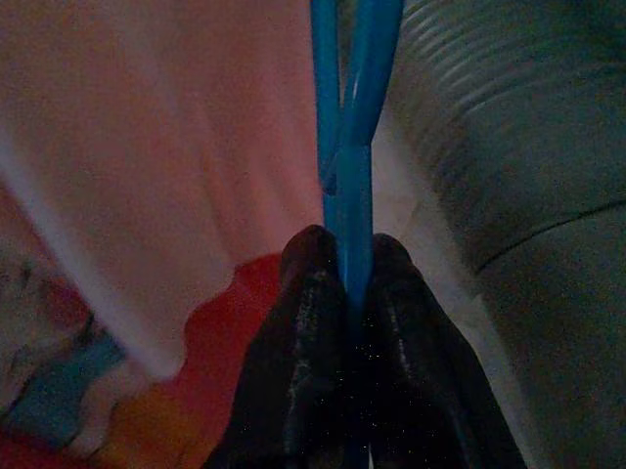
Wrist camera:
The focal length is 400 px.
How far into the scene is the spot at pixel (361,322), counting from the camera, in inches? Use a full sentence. In camera coordinates, the spot at pixel (361,322) has a depth of 2.8 in.
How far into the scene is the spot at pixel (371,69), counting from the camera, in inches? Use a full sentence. In camera coordinates, the spot at pixel (371,69) has a depth of 2.7 in.
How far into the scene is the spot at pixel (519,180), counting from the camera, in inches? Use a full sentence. In camera coordinates, the spot at pixel (519,180) has a depth of 14.6 in.
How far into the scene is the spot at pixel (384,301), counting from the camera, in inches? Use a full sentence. In camera coordinates, the spot at pixel (384,301) has a depth of 2.6 in.
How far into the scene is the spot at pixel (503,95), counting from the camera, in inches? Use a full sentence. In camera coordinates, the spot at pixel (503,95) has a depth of 15.7 in.
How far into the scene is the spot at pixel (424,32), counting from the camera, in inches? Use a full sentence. In camera coordinates, the spot at pixel (424,32) has a depth of 18.1 in.
